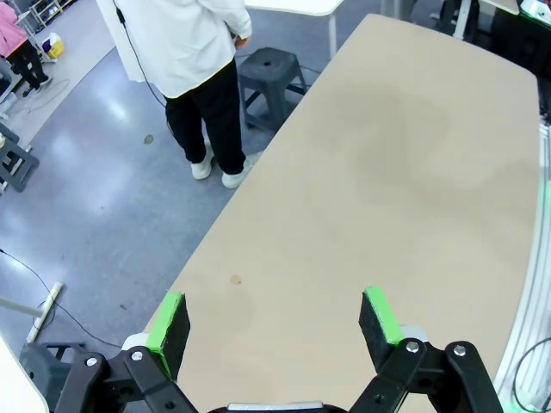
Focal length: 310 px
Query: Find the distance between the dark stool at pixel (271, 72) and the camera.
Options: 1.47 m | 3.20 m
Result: 1.47 m
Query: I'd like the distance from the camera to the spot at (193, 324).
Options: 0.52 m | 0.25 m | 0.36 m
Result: 0.52 m
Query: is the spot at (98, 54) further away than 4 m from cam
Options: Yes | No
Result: No
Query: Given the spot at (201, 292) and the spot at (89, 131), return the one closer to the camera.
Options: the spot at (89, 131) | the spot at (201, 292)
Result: the spot at (201, 292)
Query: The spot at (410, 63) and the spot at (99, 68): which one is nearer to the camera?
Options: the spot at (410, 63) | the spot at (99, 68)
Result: the spot at (410, 63)
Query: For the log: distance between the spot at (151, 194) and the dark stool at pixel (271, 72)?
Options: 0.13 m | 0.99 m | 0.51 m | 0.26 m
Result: 0.99 m
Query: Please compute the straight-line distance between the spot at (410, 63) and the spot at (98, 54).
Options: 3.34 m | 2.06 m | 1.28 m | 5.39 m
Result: 3.34 m
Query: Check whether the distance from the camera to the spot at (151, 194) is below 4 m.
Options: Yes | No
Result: Yes
